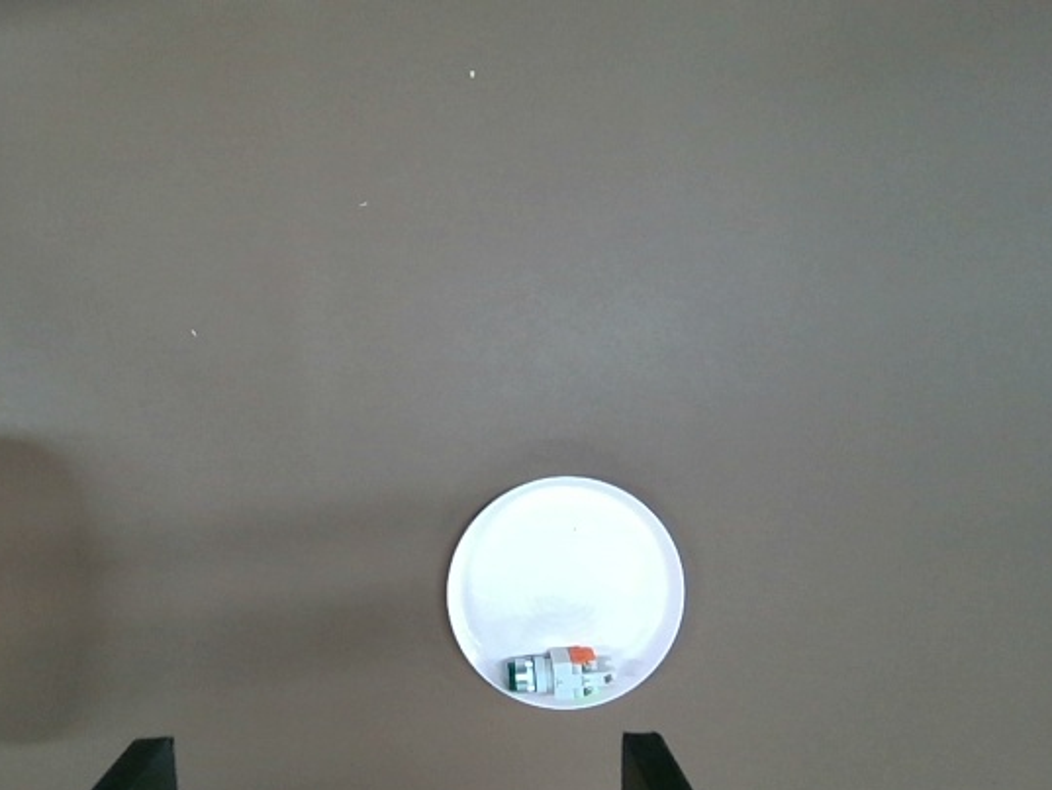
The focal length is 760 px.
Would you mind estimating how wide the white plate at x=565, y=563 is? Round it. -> about 18 cm
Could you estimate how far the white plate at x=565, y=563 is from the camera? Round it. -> about 60 cm
